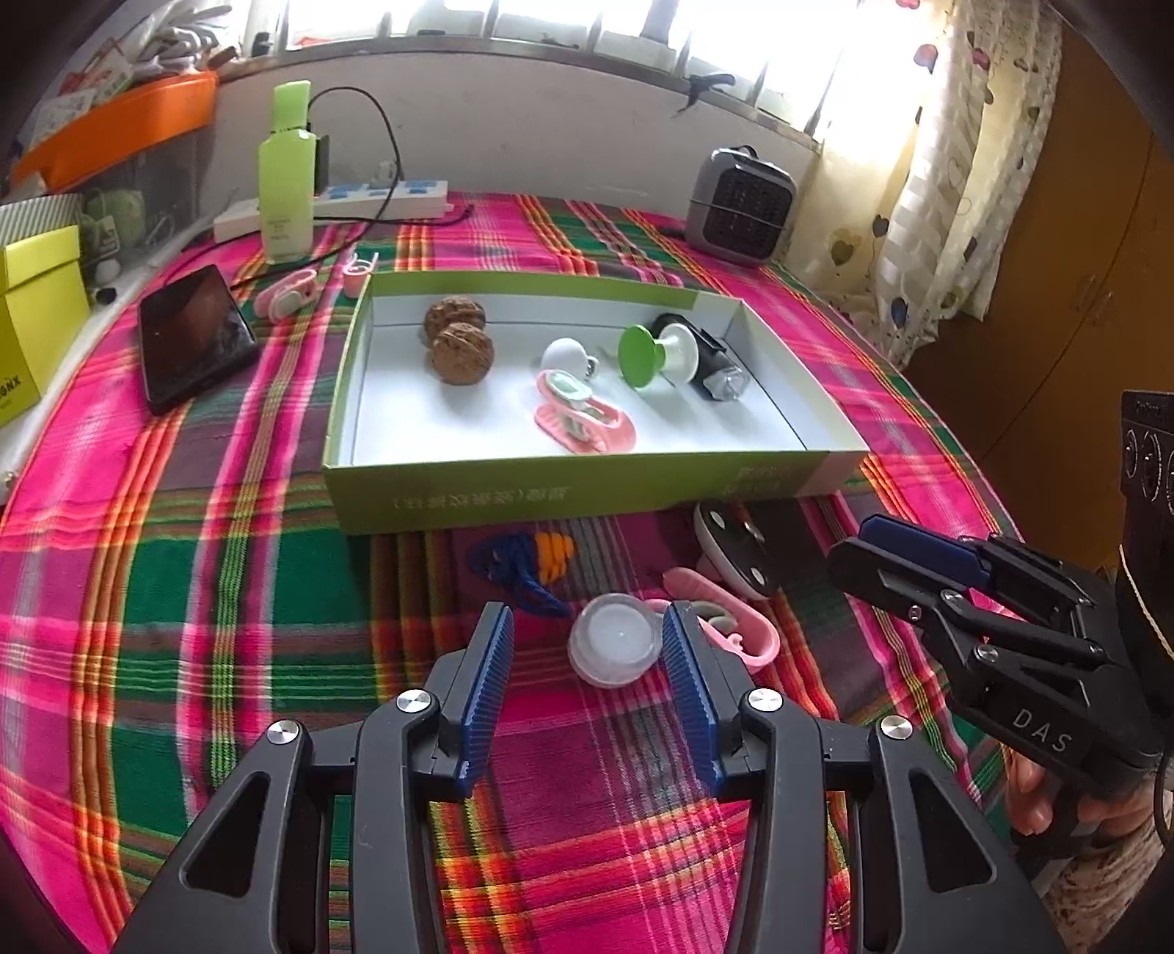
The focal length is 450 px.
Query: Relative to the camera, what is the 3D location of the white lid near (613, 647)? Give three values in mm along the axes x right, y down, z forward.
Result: (8, 44, 129)
